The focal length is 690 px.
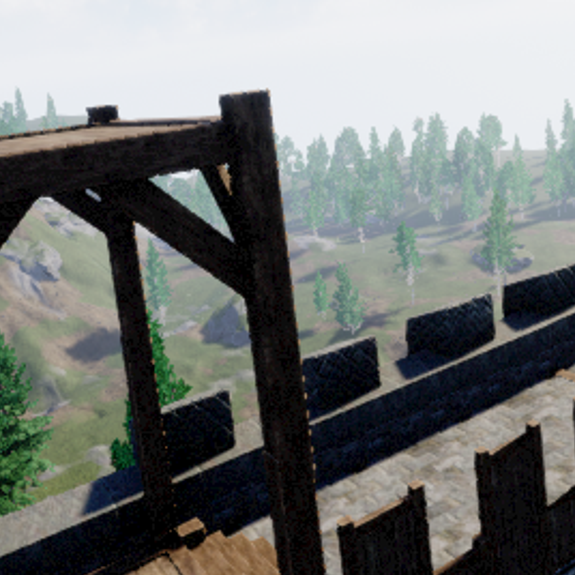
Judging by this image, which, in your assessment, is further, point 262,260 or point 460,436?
point 460,436

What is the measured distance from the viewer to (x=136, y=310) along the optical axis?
30.0ft

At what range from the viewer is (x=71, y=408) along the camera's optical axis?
81572mm

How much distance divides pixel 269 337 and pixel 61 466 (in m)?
68.8

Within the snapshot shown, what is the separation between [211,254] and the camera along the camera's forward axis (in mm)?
5315

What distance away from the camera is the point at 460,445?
13.0 meters

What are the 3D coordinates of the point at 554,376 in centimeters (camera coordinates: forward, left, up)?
(1506, -556, -171)

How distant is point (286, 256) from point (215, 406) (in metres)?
6.26

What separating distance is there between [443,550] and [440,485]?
4.96 feet

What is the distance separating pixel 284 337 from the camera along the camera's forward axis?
5.71 meters

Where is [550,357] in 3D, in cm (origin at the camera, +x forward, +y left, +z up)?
(1513, -553, -133)

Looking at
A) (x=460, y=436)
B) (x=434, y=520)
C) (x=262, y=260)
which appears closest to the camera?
(x=262, y=260)

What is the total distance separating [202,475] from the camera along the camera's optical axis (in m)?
11.2

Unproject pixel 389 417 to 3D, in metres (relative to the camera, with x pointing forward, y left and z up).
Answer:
(13.00, -1.81, -2.19)

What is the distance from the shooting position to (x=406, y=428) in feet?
43.6

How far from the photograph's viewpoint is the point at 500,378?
47.3 ft

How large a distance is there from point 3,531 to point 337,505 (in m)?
5.00

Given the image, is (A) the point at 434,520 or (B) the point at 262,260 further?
(A) the point at 434,520

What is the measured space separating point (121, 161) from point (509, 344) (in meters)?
11.3

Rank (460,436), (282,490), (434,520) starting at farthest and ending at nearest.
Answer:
(460,436), (434,520), (282,490)

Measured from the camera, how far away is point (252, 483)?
11702 millimetres

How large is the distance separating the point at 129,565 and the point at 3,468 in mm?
36090
